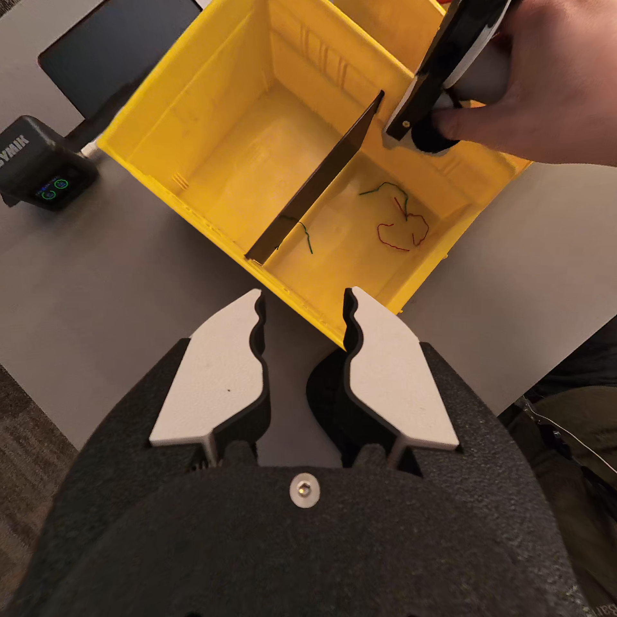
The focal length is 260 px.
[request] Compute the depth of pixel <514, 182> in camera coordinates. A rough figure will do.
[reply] Somewhere near 32 cm.
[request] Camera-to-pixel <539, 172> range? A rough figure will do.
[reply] Estimated at 32 cm.
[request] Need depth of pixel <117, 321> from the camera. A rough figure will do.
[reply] 31 cm or so.
